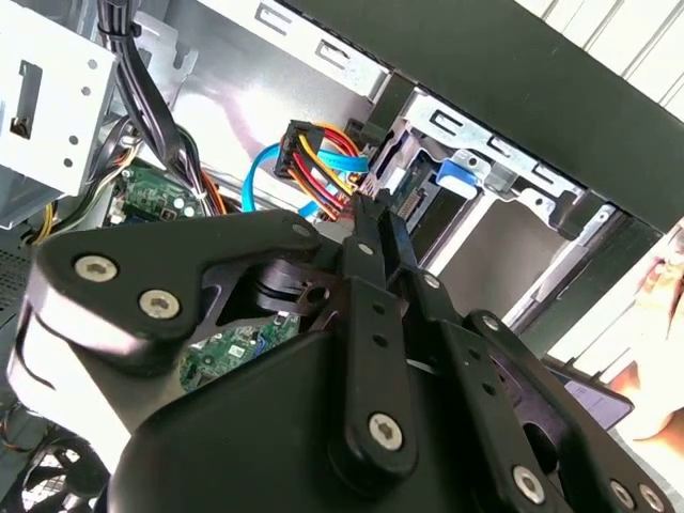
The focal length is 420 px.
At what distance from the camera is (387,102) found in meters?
0.149

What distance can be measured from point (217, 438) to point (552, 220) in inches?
6.61

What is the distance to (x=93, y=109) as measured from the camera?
154 millimetres

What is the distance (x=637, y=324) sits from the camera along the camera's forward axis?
1.294 ft

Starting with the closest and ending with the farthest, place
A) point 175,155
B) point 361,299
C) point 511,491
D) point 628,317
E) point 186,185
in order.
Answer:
point 511,491 < point 361,299 < point 175,155 < point 186,185 < point 628,317

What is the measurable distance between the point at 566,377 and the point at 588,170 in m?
0.343

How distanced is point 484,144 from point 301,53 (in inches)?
2.90

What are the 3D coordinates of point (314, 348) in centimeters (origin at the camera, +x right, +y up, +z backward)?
(-0.5, -1.9, -8.4)

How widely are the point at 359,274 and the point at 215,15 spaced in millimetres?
257

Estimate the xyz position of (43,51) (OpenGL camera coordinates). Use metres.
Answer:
(-0.103, 0.070, -0.145)

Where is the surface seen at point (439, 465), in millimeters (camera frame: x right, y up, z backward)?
(17, -36, -72)

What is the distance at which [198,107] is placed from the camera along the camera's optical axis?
12.19 inches

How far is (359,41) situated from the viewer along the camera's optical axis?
13.6 cm

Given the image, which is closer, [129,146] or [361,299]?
[361,299]

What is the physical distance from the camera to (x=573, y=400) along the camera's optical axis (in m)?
0.100

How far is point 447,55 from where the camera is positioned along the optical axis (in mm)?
139

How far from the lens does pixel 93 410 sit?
0.215ft

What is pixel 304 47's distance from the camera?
0.458 ft

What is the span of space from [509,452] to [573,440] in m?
0.029

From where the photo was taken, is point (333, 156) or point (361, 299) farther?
point (333, 156)

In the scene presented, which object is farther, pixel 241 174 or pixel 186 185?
pixel 241 174

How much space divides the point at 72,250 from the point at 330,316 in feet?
0.175

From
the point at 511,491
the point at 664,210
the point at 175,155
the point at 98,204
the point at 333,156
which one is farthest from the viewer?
the point at 98,204
